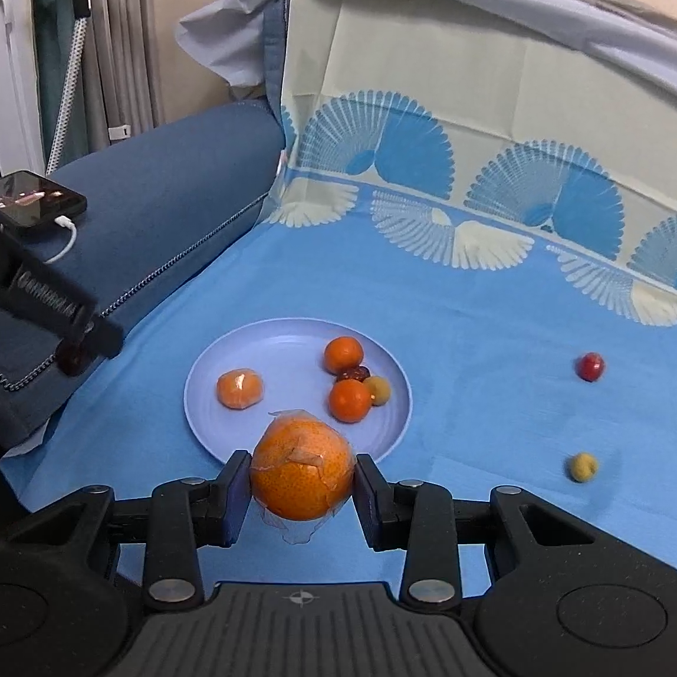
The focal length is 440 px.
The span of the small orange @ (351,399) from edge to edge is 36 mm.
